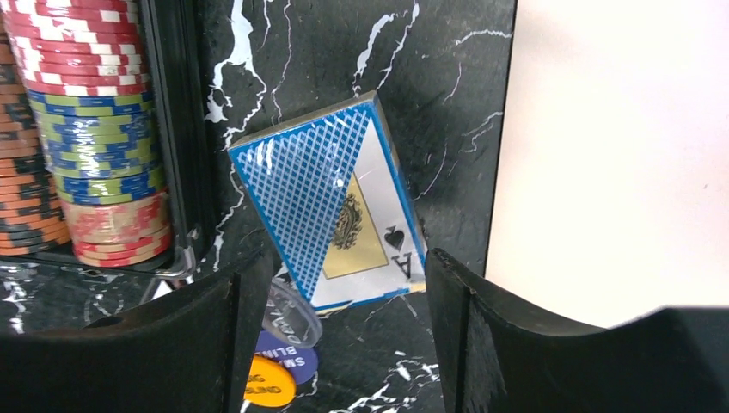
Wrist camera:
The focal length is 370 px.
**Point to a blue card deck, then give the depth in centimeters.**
(332, 202), 16.0 cm

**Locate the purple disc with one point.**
(288, 356)

